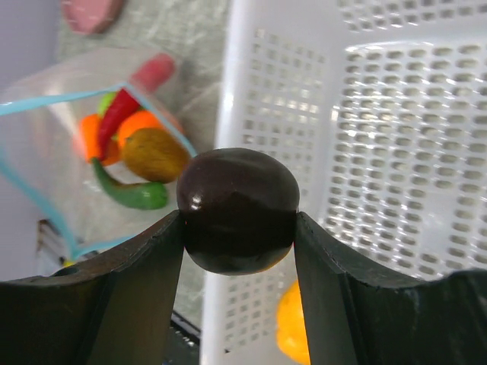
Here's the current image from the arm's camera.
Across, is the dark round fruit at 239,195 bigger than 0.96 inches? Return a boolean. True
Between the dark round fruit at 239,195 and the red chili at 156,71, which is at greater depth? The red chili
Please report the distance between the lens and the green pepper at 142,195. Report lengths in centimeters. About 30.9 centimeters
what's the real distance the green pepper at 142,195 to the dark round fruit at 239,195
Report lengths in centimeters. About 21.0 centimeters
